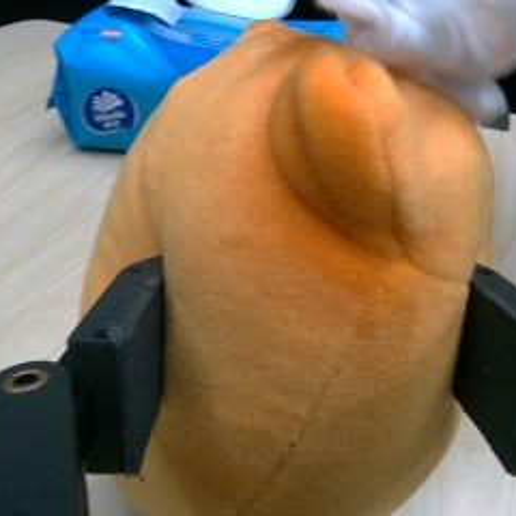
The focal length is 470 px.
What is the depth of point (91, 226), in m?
0.25
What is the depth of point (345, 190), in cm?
7.2
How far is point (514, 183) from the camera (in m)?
0.30
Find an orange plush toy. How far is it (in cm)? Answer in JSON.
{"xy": [289, 280], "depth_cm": 7.6}
